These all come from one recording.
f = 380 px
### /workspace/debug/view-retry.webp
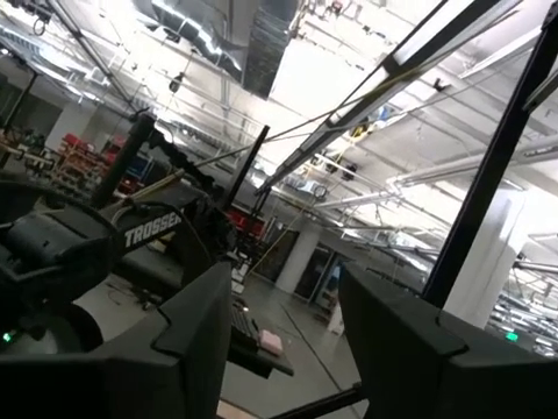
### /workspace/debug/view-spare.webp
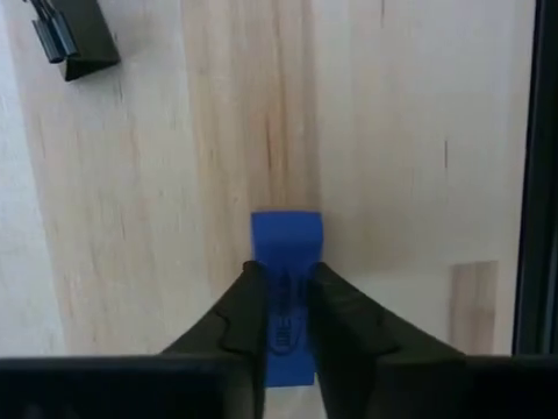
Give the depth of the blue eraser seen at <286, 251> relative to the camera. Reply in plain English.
In this image, the depth of the blue eraser seen at <286, 251> is roughly 0.09 m.
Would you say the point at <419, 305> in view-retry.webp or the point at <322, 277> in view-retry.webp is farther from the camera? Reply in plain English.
Of the point at <419, 305> in view-retry.webp and the point at <322, 277> in view-retry.webp, the one with the larger depth is the point at <322, 277> in view-retry.webp.
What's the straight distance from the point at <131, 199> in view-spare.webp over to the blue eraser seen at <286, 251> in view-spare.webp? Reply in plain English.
The estimated distance from the blue eraser seen at <286, 251> in view-spare.webp to the point at <131, 199> in view-spare.webp is 0.04 m.
